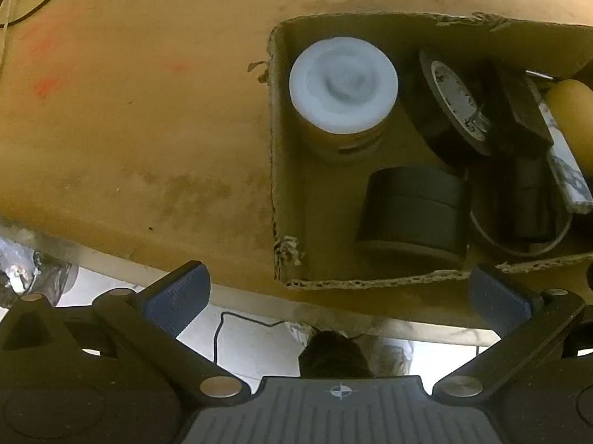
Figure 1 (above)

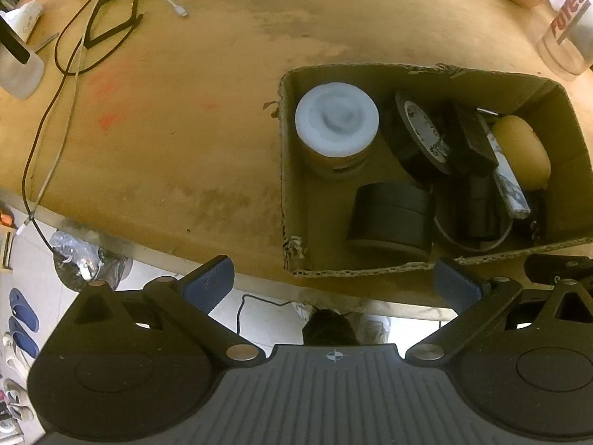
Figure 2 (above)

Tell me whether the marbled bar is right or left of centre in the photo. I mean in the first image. right
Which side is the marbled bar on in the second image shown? right
